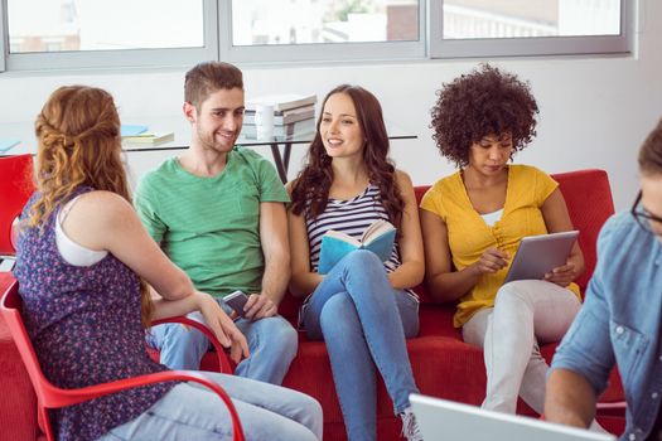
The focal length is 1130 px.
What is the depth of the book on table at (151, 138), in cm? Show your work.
Edges: (122, 138), (173, 139)
Actual size: about 17.9 cm
Size in the image = sqrt((173 - 122)^2 + (139 - 138)^2) = 51 px
Depth = focal length * actual size / size in the image = 1130 * 17.9 / 51 = 396.6 cm
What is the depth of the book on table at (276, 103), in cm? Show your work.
Edges: (245, 106), (316, 102)
Actual size: about 26.6 cm
Size in the image = sqrt((316 - 245)^2 + (106 - 102)^2) = 71 px
Depth = focal length * actual size / size in the image = 1130 * 26.6 / 71 = 423.4 cm
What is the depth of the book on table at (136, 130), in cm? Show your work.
Edges: (120, 129), (148, 129)
Actual size: about 10.0 cm
Size in the image = 148 - 120 = 28 px
Depth = focal length * actual size / size in the image = 1130 * 10.0 / 28 = 403.6 cm
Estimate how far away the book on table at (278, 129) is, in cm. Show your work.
Edges: (241, 133), (314, 127)
Actual size: about 26.9 cm
Size in the image = sqrt((314 - 241)^2 + (133 - 127)^2) = 73 px
Depth = focal length * actual size / size in the image = 1130 * 26.9 / 73 = 416.4 cm
